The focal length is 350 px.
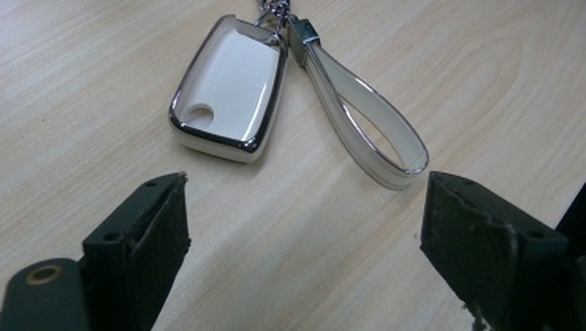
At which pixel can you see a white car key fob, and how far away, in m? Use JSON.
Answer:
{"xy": [228, 89], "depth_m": 0.147}

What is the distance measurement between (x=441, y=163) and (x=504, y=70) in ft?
0.228

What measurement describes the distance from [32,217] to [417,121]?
16.7 cm

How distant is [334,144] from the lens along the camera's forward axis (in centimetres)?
15.3

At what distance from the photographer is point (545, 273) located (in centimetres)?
6.5

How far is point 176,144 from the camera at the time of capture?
14.6 cm

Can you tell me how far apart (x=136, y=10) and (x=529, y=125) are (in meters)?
0.203

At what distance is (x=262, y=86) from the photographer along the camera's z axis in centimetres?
14.9

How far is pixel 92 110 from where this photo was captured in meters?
0.150

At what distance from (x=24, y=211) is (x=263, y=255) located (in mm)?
95

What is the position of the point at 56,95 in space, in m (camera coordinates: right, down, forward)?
(-0.108, -0.032, 0.152)

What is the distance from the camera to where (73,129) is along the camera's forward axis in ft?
0.477

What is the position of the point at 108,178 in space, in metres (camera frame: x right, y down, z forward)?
(-0.076, 0.005, 0.137)

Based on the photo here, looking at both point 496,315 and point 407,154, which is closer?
point 496,315

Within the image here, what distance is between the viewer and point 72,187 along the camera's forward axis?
0.441ft

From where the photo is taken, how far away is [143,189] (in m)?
0.085

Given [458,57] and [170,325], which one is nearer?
[170,325]

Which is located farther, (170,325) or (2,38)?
(2,38)
